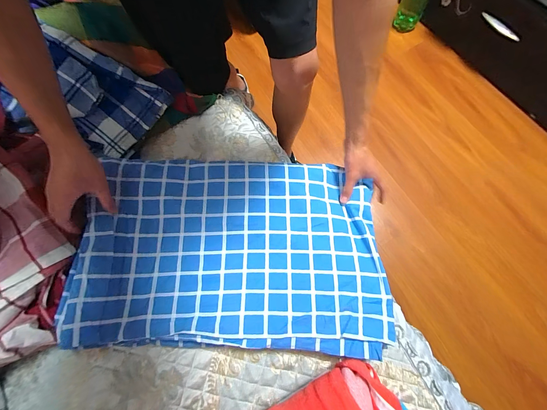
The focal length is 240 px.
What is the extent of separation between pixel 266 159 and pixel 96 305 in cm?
40.0

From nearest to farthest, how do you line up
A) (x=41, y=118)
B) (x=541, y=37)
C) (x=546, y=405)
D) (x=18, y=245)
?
(x=41, y=118), (x=18, y=245), (x=546, y=405), (x=541, y=37)

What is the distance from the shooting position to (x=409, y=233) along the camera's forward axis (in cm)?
84.9

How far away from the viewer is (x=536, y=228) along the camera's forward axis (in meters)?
0.828

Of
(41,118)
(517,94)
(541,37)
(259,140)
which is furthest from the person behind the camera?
(517,94)

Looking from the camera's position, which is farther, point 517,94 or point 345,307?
point 517,94

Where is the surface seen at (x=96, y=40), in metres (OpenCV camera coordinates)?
(-0.373, -0.345, 0.514)

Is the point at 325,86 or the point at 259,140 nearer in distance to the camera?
the point at 259,140

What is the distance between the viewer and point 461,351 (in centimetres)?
72.4

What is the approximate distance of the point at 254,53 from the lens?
106.7 centimetres

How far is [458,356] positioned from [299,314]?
2.132 feet

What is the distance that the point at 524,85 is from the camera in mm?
899

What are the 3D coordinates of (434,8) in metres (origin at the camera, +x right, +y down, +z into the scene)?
(0.662, -0.808, 1.008)

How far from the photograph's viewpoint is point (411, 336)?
45.5cm

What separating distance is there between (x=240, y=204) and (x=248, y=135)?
0.588 ft

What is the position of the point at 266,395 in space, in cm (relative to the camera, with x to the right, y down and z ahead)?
(-1.3, 32.6, 41.9)

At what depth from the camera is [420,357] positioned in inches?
17.11

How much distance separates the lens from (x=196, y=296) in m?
0.430

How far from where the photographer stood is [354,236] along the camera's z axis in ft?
1.523

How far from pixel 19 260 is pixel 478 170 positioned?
1292 mm

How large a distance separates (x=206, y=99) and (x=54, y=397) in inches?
24.61

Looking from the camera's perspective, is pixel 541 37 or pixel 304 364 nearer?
pixel 304 364

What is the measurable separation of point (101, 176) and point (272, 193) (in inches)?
11.38
